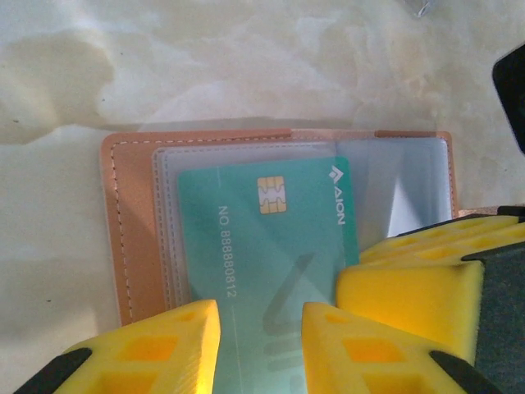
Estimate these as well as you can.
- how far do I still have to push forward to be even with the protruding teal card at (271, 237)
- roughly 1.6 cm
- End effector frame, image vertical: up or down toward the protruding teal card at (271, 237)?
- up
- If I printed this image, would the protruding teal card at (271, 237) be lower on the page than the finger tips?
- no
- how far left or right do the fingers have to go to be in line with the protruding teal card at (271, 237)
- 0.3 cm to the right
